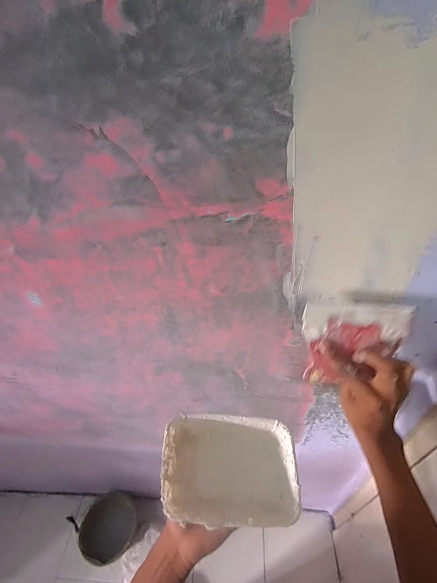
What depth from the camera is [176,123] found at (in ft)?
0.840

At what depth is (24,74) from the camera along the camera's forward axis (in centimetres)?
24.4

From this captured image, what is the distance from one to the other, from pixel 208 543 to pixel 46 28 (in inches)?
21.70

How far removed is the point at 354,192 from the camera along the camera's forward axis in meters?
0.290

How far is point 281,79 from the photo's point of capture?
0.229m

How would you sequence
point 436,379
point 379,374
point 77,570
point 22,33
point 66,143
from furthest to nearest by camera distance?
point 77,570
point 436,379
point 379,374
point 66,143
point 22,33

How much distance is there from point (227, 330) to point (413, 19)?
37.5 cm

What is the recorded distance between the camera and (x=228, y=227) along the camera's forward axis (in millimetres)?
325

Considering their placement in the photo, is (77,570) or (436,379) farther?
(77,570)

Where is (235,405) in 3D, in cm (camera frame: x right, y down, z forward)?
(3.8, 24.9, 63.5)

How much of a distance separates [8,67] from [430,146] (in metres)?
0.366

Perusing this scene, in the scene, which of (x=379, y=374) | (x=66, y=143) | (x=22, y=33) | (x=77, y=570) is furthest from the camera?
(x=77, y=570)

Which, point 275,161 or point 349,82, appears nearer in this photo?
point 349,82

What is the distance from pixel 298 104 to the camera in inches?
9.43

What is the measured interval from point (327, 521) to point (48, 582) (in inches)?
50.47

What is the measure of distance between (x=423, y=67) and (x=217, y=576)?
5.777ft

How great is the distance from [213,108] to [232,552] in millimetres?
1699

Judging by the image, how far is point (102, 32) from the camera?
21.8 centimetres

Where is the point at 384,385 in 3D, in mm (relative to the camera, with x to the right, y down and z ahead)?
(193, 110, 338)

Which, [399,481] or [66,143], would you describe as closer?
[66,143]

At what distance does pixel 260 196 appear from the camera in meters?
0.297

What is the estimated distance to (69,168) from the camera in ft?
0.960

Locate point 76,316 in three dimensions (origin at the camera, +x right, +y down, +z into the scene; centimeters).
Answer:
(-22.4, 4.0, 45.7)
